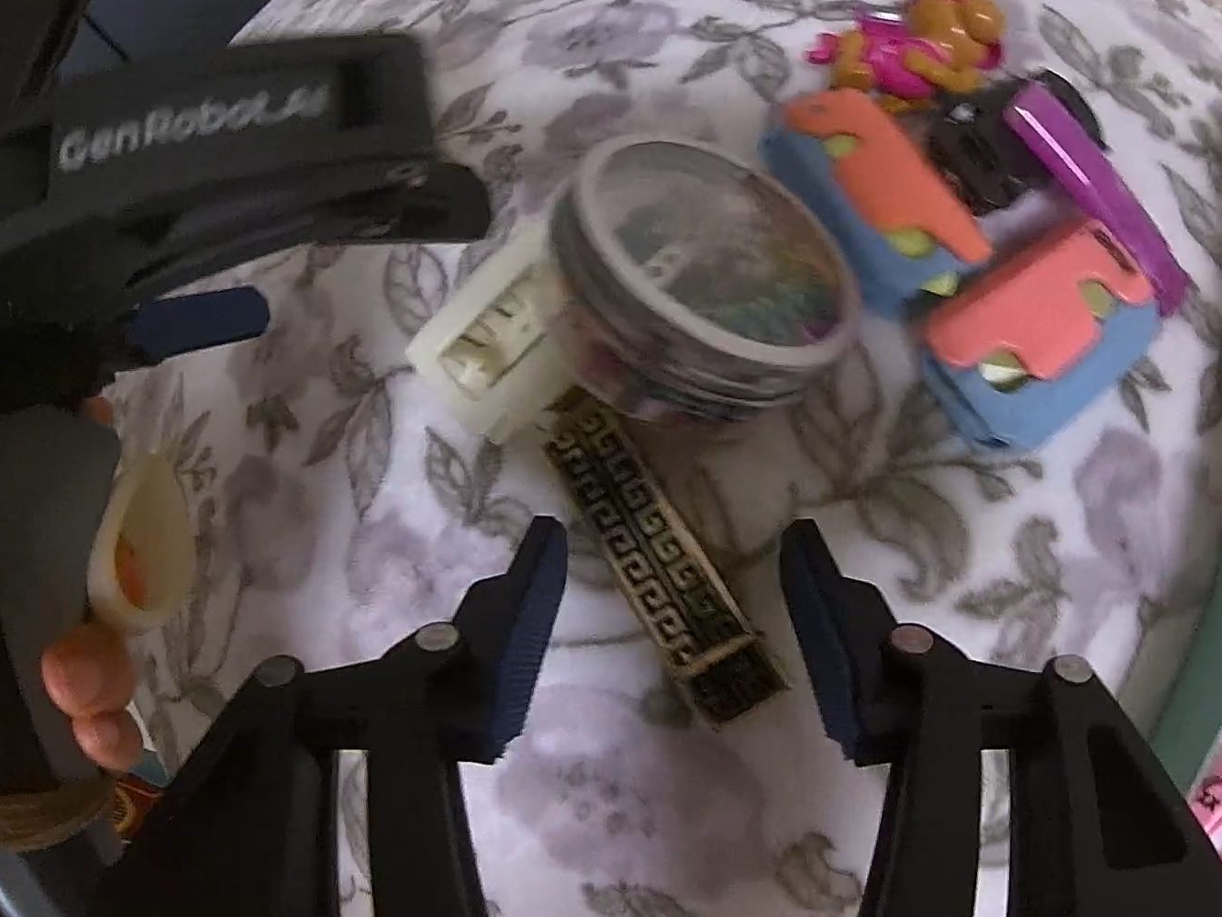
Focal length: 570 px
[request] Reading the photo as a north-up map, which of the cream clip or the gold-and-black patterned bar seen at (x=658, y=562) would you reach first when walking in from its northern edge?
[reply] the cream clip
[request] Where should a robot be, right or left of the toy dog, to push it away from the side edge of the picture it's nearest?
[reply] right
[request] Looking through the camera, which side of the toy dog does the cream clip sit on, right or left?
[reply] left
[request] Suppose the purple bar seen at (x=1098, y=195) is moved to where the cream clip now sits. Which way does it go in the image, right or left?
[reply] left
